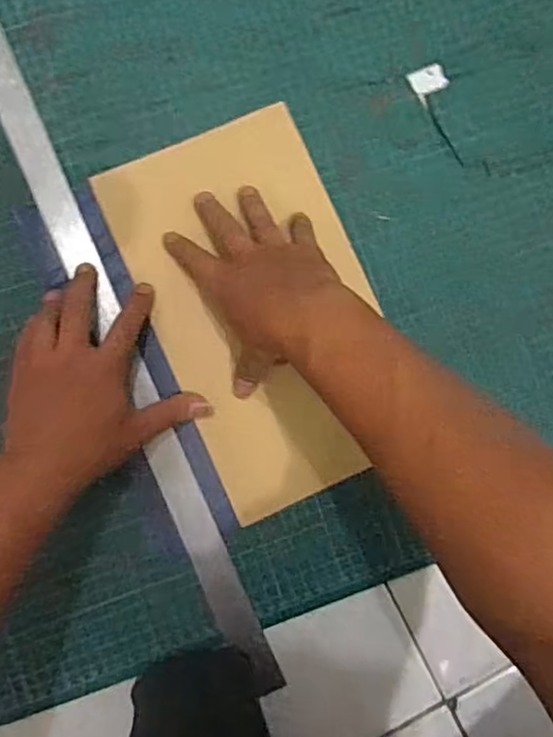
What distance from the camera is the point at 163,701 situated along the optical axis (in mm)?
490

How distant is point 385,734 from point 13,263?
469 mm

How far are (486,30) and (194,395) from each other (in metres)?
0.390

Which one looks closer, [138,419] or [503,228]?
[138,419]

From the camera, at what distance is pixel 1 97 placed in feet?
1.636

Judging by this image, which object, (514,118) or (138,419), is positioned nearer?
(138,419)

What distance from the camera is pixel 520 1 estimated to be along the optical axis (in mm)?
520

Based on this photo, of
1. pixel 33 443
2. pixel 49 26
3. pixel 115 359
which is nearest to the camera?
pixel 33 443

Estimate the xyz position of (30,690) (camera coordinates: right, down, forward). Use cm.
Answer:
(-18.3, 23.9, 48.8)

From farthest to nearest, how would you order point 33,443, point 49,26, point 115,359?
1. point 49,26
2. point 115,359
3. point 33,443

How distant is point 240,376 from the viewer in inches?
19.76

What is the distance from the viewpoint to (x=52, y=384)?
43.6cm

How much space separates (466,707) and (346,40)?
54.4 cm

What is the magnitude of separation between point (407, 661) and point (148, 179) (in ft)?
1.417

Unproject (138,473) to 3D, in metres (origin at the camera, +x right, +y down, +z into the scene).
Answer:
(-0.106, 0.081, 0.498)

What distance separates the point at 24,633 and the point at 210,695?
0.147 meters

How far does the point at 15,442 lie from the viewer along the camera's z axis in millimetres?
414

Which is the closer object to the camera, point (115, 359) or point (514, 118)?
point (115, 359)

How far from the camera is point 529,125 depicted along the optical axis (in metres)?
0.518

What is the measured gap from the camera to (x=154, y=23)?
50.7 cm

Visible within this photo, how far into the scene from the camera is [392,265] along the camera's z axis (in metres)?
0.514

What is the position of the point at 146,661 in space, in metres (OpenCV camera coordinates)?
(-0.098, 0.221, 0.494)
